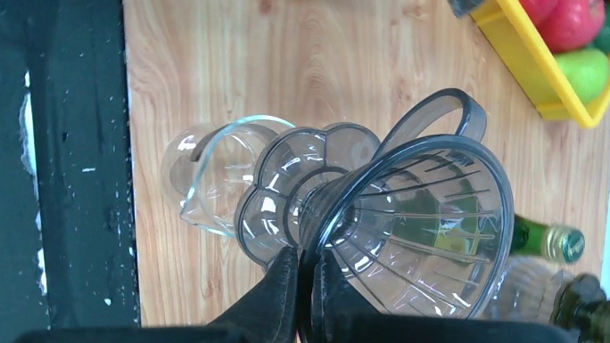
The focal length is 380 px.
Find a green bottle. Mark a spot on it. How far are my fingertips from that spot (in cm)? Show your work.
Where the fingertips would meet: pixel (288, 258), depth ≈ 14.9 cm
Green bottle: pixel (553, 242), depth ≈ 26.3 cm
Ahead = object depth − fingertip depth = 26.3 − 14.9 = 11.4 cm
Right of the fingertips ≈ 17.9 cm
Down from the fingertips ≈ 0.4 cm
Straight-line distance = √(ahead² + right² + down²) = √(11.4² + 17.9² + 0.4²) = 21.2 cm
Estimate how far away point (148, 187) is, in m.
0.312
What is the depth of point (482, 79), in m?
0.462
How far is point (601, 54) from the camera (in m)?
0.447
